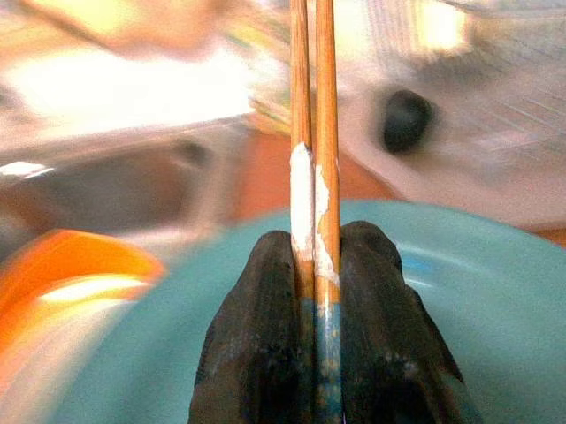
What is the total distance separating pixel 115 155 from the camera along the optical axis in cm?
46.1

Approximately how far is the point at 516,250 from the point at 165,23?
446 mm

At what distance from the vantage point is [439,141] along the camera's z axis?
0.882 feet

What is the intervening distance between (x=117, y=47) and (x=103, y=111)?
100mm

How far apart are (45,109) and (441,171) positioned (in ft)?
1.816

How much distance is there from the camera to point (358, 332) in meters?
0.064

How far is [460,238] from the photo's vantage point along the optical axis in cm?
16.6

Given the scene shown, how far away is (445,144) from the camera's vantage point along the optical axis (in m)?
0.265

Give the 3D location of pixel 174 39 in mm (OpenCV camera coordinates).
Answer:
(-134, -216, 447)

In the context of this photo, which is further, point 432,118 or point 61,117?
point 61,117

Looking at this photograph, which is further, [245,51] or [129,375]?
[245,51]

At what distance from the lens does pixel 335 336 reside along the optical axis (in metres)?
0.072

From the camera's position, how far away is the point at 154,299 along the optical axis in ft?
0.566

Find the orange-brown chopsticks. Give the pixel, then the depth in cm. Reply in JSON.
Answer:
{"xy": [305, 133], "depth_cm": 9.7}

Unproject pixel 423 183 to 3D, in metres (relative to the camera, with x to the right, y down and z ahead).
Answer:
(0.096, -0.018, 0.239)

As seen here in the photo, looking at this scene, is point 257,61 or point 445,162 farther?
point 257,61

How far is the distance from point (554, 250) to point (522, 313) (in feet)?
0.097

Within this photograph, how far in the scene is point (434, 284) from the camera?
6.49 inches
